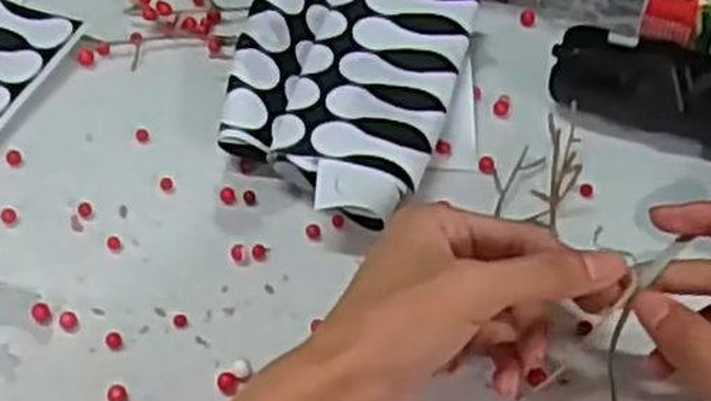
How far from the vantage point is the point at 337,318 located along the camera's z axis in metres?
0.384

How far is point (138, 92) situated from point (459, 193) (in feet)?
0.585

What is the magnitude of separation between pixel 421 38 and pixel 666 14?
130mm

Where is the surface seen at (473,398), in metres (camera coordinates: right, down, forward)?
(0.050, 0.084, 0.424)

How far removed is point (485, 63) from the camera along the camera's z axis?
22.09 inches

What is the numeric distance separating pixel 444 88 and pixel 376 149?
0.213ft

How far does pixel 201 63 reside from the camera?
0.539m

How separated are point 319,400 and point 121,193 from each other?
0.584ft

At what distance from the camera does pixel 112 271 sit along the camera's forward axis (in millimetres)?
453

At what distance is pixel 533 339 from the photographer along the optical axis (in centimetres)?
40.7

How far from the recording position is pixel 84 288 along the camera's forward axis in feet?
1.464

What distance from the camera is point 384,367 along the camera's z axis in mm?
362

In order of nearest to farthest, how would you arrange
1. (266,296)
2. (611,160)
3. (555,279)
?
(555,279) < (266,296) < (611,160)

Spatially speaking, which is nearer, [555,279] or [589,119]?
[555,279]

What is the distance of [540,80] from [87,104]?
0.804 feet

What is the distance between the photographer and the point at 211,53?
1.785 feet

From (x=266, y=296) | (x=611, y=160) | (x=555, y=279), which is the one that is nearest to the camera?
(x=555, y=279)

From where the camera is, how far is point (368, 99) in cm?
50.1

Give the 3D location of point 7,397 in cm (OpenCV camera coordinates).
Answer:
(-14.6, 8.3, 40.8)

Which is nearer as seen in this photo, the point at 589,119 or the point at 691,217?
the point at 691,217

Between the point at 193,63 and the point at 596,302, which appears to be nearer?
the point at 596,302

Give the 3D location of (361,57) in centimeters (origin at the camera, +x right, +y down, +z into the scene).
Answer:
(0.3, -7.6, 52.5)
